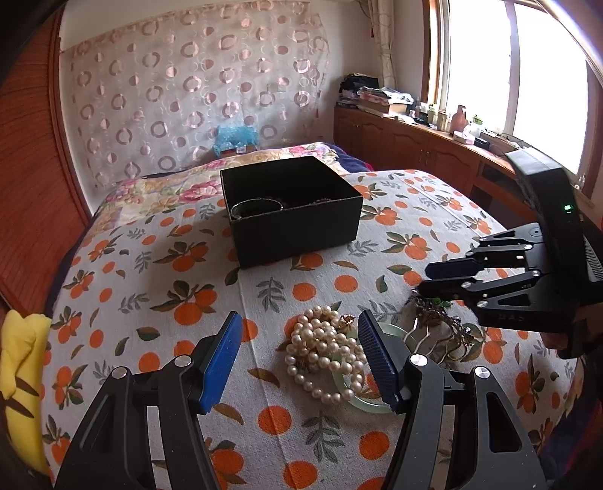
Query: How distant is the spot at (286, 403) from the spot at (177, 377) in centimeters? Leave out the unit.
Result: 9.3
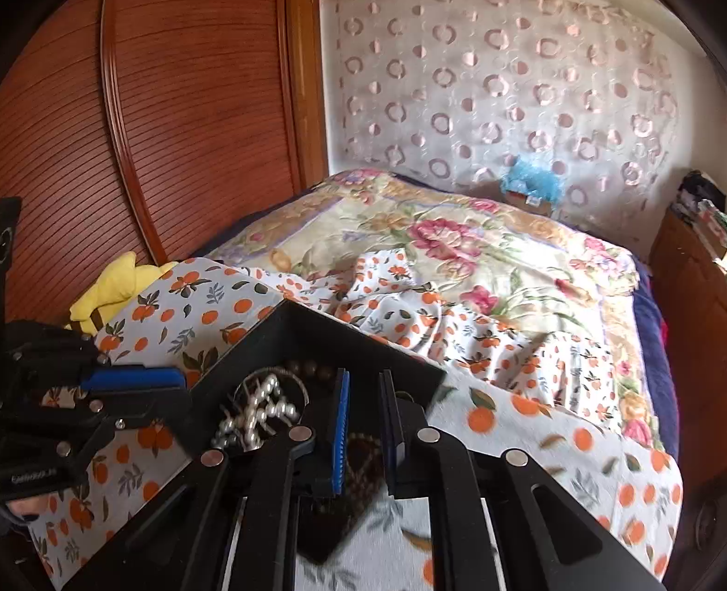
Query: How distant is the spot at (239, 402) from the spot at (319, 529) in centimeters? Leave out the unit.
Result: 9.9
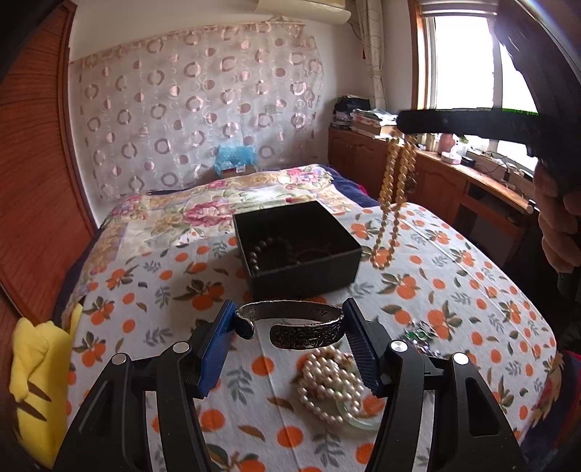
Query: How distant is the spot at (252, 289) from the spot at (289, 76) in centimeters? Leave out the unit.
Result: 211.1
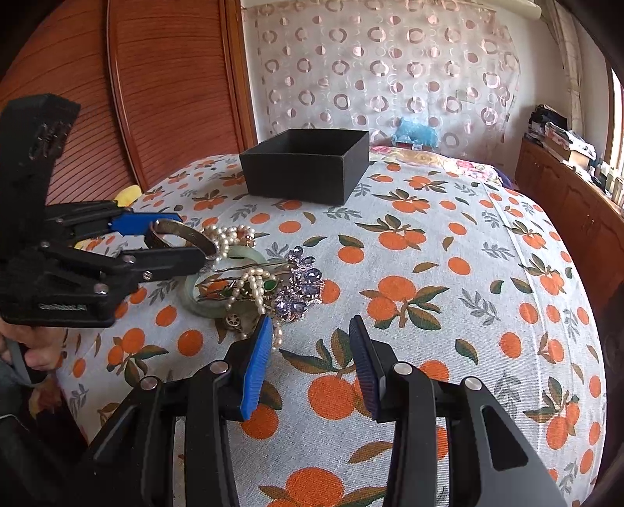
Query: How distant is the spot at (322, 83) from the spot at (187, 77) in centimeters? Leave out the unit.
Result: 129.5
